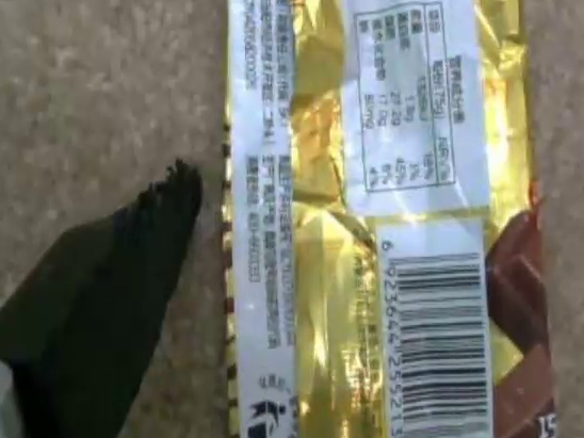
[request] Tell me the distance between the camera and the crinkly gold foil wrapper at (x=382, y=157). I need it in m. Number only.
[reply] 0.117
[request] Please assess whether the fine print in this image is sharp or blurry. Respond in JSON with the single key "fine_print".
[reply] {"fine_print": "blurry"}
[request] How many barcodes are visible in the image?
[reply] One barcode
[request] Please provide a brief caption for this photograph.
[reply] Gold foil snack wrapper on a speckled surface
[request] distance between pixel (x=353, y=143) and the crinkly gold foil wrapper at (x=382, y=157) (m)? Number only.
[reply] 0.007
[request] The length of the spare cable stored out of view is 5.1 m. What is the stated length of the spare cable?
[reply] 5.1 m
[request] What's the camera's distance to pixel (x=148, y=6) (m)? Number only.
[reply] 0.123
[request] Out of pixel (x=92, y=433) and pixel (x=353, y=143), which one is the farther away?
[reply] pixel (x=353, y=143)
